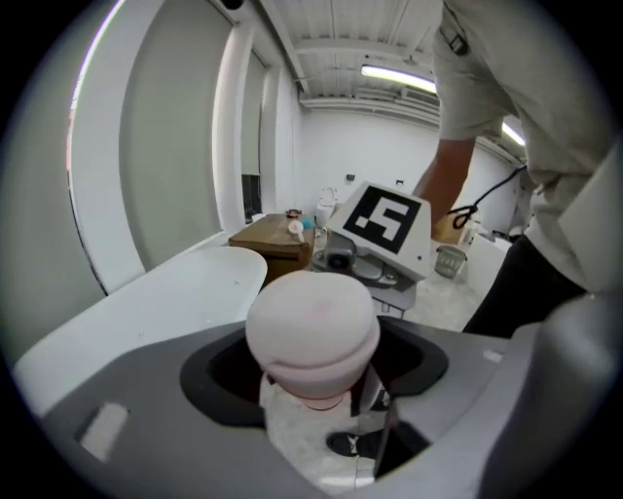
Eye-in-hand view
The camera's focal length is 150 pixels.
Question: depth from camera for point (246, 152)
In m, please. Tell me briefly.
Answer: Relative to the camera, point (246, 152) sits at a depth of 1.375 meters.

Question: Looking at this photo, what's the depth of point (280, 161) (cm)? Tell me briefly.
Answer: Relative to the camera, point (280, 161) sits at a depth of 178.9 centimeters.

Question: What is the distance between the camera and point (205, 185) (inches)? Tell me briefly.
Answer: In this image, the depth of point (205, 185) is roughly 36.7 inches.

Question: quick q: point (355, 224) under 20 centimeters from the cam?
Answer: yes

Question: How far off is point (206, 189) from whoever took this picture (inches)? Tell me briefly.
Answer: Measured from the camera, point (206, 189) is 37.4 inches away.

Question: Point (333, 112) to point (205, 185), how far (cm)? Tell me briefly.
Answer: The straight-line distance between point (333, 112) and point (205, 185) is 289.2 centimeters.

